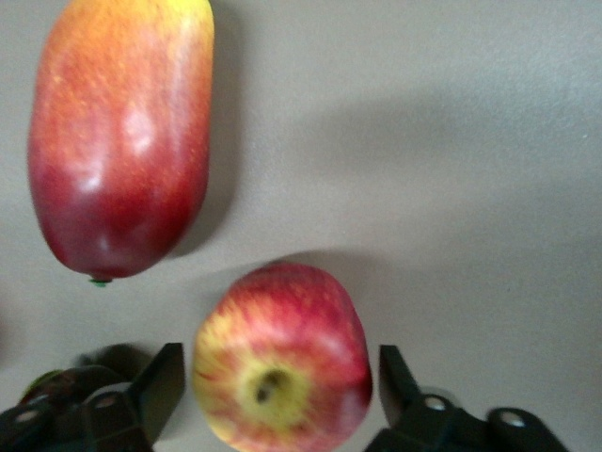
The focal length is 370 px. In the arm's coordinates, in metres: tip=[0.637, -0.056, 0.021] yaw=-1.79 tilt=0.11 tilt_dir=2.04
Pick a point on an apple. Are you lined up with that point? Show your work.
Apple: at (283, 370)
Where the gripper would land: (281, 368)
Error right in the picture ≈ 0.008 m
Error up in the picture ≈ 0.021 m
Picture right, in the arm's axes = (cos(yaw), sin(yaw)) = (cos(-1.79), sin(-1.79)) = (-0.217, -0.976)
Picture up, in the arm's axes = (-sin(yaw), cos(yaw)) = (0.976, -0.217)
Move = error right * picture right + error up * picture up = 0.008 * (-0.217, -0.976) + 0.021 * (0.976, -0.217) = (0.019, -0.012) m
New position = tip + move = (0.637, -0.056) + (0.019, -0.012) = (0.656, -0.068) m
Distance to move = sqrt(0.019^2 + (-0.012)^2) = 0.022 m
Lined up (within 0.02 m)? 0.022 >= 0.02, so no
